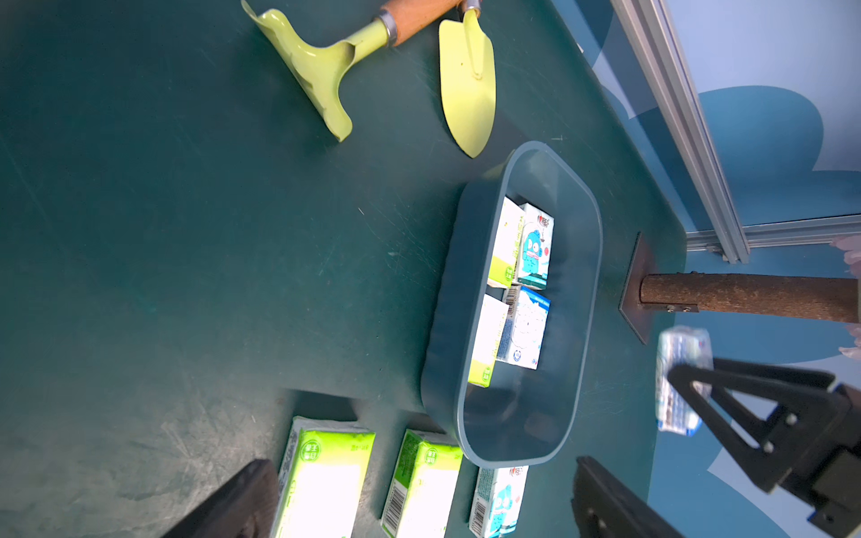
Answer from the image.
you're the gripper. is the light blue cartoon packet seen at (675, 408) less than 400 mm from your fingertips? Format: JSON
Answer: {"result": true}
Right or left: which way to slide the gripper toward the dull blue storage box seen at (447, 298)? Format: JSON
Answer: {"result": "right"}
220 mm forward along the gripper axis — would that still leave it short of the dull blue storage box seen at (447, 298)? Format: JSON
Answer: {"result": false}
